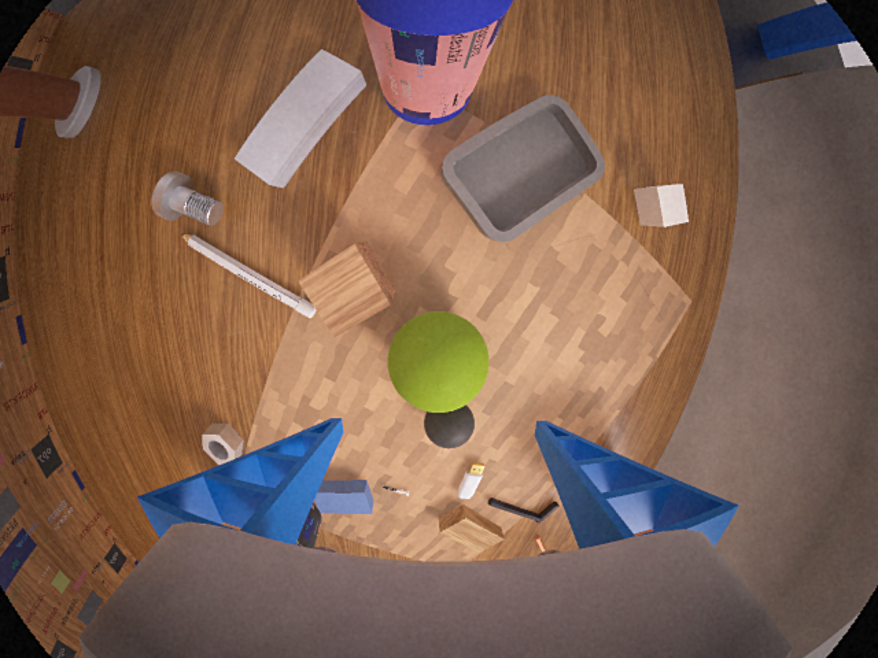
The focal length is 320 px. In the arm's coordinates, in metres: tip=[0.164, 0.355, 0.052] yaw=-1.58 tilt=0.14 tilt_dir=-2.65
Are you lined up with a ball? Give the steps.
Ball: at (438, 362)
Going straight down, the gripper lands at: (432, 365)
Error right in the picture ≈ 0.003 m
Error up in the picture ≈ 0.002 m
Picture right, in the arm's axes = (cos(yaw), sin(yaw)) = (cos(-1.58), sin(-1.58)) = (-0.009, -1.000)
Picture up, in the arm's axes = (-sin(yaw), cos(yaw)) = (1.000, -0.009)
Move = error right · picture right + error up · picture up = 0.003 · (-0.009, -1.000) + 0.002 · (1.000, -0.009) = (0.002, -0.003) m
Target = tip + move = (0.164, 0.355) + (0.002, -0.003) = (0.166, 0.352) m
Length of the move = √(0.002² + (-0.003)²) = 0.004 m
Lined up (within 0.02 m)? 0.004 < 0.02, so yes
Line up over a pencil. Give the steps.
Pencil: at (251, 276)
Going straight down, the gripper lands at: (432, 365)
Error right in the picture ≈ -0.133 m
Error up in the picture ≈ 0.045 m
Picture right, in the arm's axes = (cos(yaw), sin(yaw)) = (cos(-1.58), sin(-1.58)) = (-0.009, -1.000)
Picture up, in the arm's axes = (-sin(yaw), cos(yaw)) = (1.000, -0.009)
Move = error right · picture right + error up · picture up = -0.133 · (-0.009, -1.000) + 0.045 · (1.000, -0.009) = (0.046, 0.133) m
Target = tip + move = (0.164, 0.355) + (0.046, 0.133) = (0.210, 0.488) m
Length of the move = √(0.046² + 0.133²) = 0.141 m
Lined up before moving (within 0.02 m)? 0.141 ≥ 0.02, so no
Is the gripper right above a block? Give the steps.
Block: at (299, 118)
Going straight down, the gripper lands at: (432, 365)
Error right in the picture ≈ -0.087 m
Error up in the picture ≈ 0.152 m
Picture right, in the arm's axes = (cos(yaw), sin(yaw)) = (cos(-1.58), sin(-1.58)) = (-0.009, -1.000)
Picture up, in the arm's axes = (-sin(yaw), cos(yaw)) = (1.000, -0.009)
Move = error right · picture right + error up · picture up = -0.087 · (-0.009, -1.000) + 0.152 · (1.000, -0.009) = (0.153, 0.086) m
Target = tip + move = (0.164, 0.355) + (0.153, 0.086) = (0.317, 0.441) m
Length of the move = √(0.153² + 0.086²) = 0.176 m
Lined up (within 0.02 m)? 0.176 ≥ 0.02, so no
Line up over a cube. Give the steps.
Cube: at (349, 288)
Going straight down, the gripper lands at: (432, 365)
Error right in the picture ≈ -0.049 m
Error up in the picture ≈ 0.040 m
Picture right, in the arm's axes = (cos(yaw), sin(yaw)) = (cos(-1.58), sin(-1.58)) = (-0.009, -1.000)
Picture up, in the arm's axes = (-sin(yaw), cos(yaw)) = (1.000, -0.009)
Move = error right · picture right + error up · picture up = -0.049 · (-0.009, -1.000) + 0.040 · (1.000, -0.009) = (0.040, 0.049) m
Target = tip + move = (0.164, 0.355) + (0.040, 0.049) = (0.204, 0.404) m
Length of the move = √(0.040² + 0.049²) = 0.063 m
Lined up before moving (within 0.02 m)? 0.063 ≥ 0.02, so no
